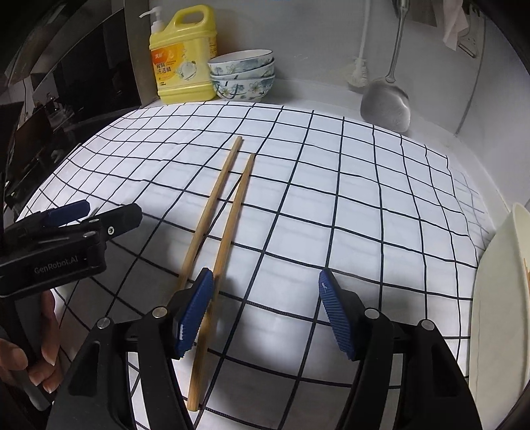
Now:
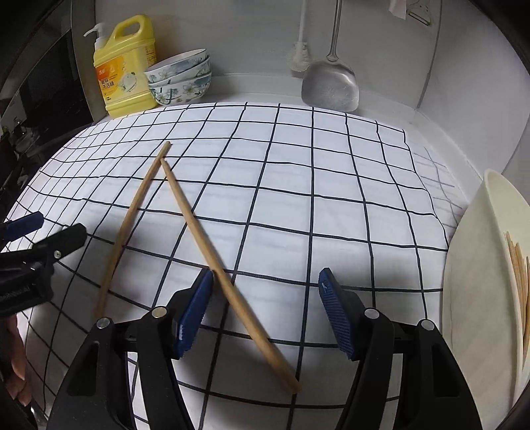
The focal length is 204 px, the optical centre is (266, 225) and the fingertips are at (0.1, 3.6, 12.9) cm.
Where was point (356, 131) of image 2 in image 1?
[409, 152]
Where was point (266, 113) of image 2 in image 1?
[332, 124]
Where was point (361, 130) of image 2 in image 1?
[413, 152]
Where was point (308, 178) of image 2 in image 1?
[375, 192]
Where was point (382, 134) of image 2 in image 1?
[430, 159]
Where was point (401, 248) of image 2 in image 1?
[444, 261]
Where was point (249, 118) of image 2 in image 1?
[317, 127]
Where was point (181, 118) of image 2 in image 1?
[248, 115]
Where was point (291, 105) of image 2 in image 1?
[354, 120]
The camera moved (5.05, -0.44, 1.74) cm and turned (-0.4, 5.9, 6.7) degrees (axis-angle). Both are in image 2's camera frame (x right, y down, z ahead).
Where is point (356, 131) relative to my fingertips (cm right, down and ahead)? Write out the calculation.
In image 1: (409, 152)
Lens distortion: too large to triangulate
Depth ≈ 23.1 cm
Right of the camera ≈ 12.1 cm
Down from the camera ≈ -12.6 cm
From the fingertips = (right, down, depth) − fingertips = (12.1, -12.6, 23.1) − (0.1, 3.6, 12.9) = (12.0, -16.2, 10.2) cm
Is that point where the fingertips would close? no
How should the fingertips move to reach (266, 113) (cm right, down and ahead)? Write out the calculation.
In image 1: (332, 124)
Lens distortion: too large to triangulate
Depth ≈ 24.5 cm
Right of the camera ≈ 0.0 cm
Down from the camera ≈ -15.1 cm
From the fingertips = (right, down, depth) − fingertips = (0.0, -15.1, 24.5) − (0.1, 3.6, 12.9) = (-0.1, -18.7, 11.6) cm
Is that point where the fingertips would close? no
